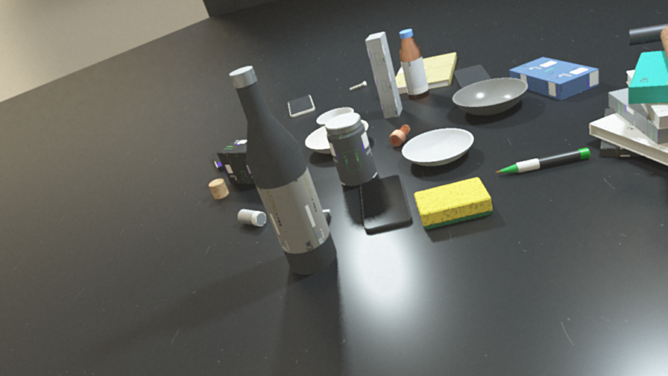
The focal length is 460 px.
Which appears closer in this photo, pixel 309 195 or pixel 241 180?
pixel 309 195

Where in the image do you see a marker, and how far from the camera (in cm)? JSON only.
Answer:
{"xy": [548, 161], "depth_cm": 73.5}

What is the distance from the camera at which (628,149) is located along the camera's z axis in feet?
2.282

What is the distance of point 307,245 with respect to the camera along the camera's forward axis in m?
0.656

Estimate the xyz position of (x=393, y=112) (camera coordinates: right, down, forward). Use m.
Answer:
(0.143, -0.183, 1.114)

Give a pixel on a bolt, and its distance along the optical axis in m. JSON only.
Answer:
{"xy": [399, 136], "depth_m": 0.953}

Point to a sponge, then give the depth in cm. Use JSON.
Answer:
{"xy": [453, 203], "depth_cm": 67.9}

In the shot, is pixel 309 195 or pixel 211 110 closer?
pixel 309 195

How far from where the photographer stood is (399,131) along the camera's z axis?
96.2cm

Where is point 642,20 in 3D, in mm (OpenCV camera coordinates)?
(811, -440, 1212)

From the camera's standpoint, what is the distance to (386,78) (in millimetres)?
1074

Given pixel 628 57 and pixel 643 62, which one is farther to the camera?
pixel 628 57

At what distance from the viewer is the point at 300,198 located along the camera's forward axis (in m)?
0.625

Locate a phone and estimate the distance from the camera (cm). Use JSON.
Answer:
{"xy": [384, 204], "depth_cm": 77.3}

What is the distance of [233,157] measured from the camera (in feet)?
3.280

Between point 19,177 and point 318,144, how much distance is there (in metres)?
1.245

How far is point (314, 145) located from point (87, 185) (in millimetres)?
739

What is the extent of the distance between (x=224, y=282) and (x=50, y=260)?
49.8cm

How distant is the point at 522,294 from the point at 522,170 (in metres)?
0.276

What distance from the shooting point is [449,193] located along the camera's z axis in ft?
2.313

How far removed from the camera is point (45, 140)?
2.094 metres
